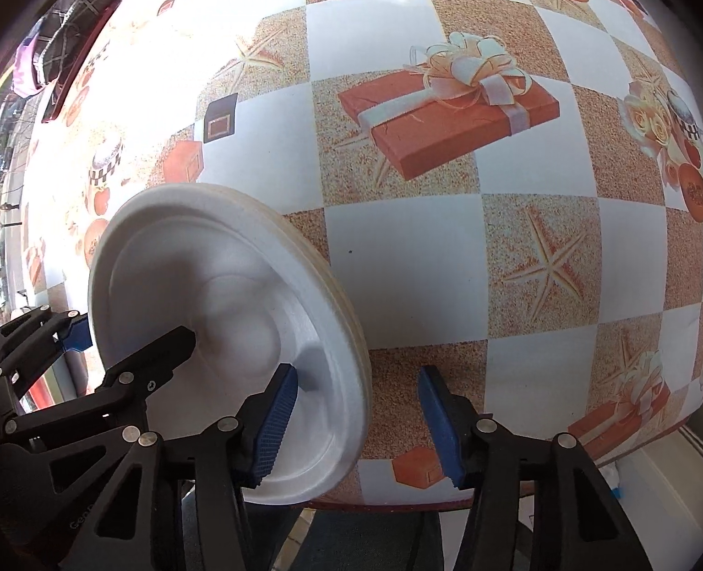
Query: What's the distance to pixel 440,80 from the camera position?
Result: 91 mm
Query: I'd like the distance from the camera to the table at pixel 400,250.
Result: 107 mm
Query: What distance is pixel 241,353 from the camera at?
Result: 123 mm
